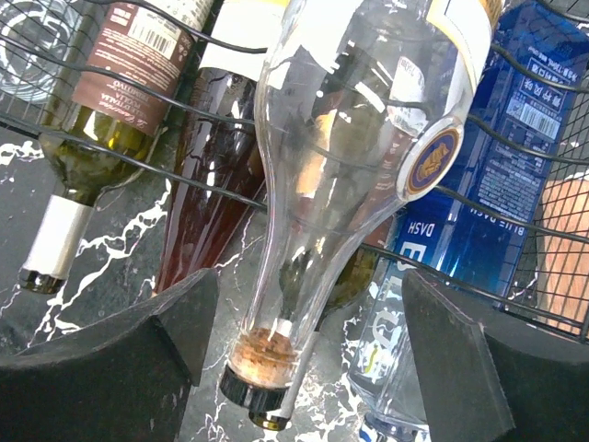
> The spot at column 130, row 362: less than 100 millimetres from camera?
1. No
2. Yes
2. Yes
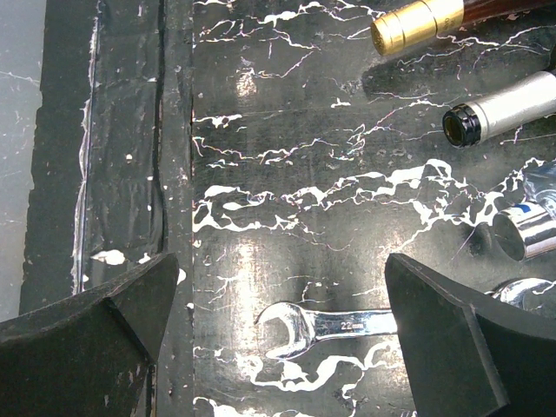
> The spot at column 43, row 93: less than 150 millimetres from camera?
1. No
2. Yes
1. No
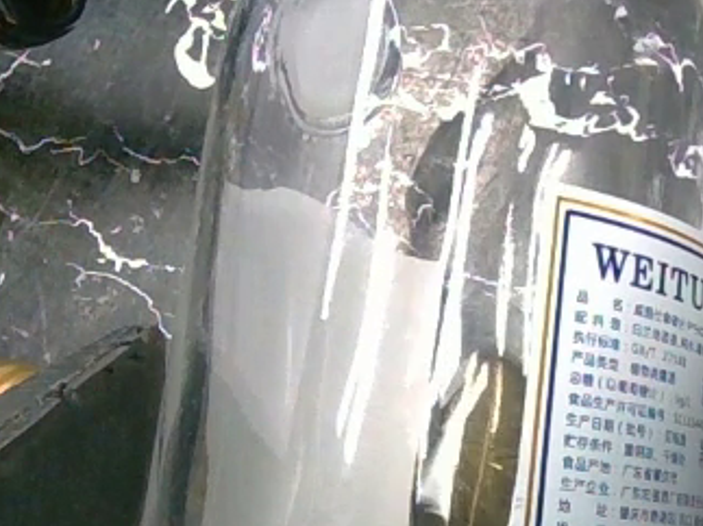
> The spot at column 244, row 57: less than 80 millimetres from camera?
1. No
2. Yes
1. No
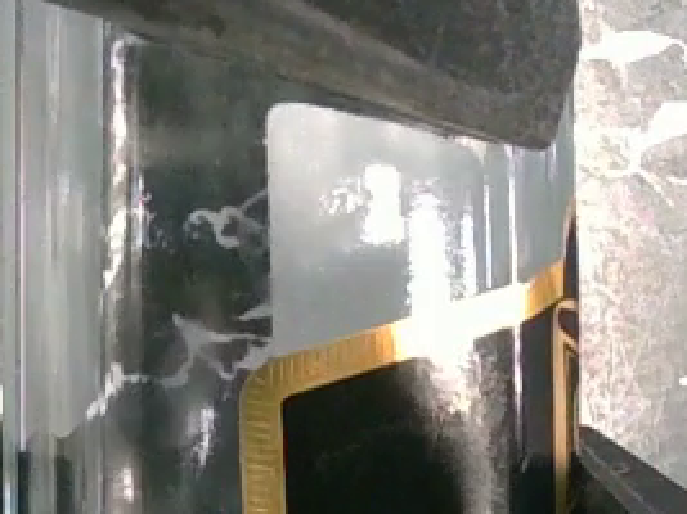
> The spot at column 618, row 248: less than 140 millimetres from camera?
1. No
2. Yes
1. No
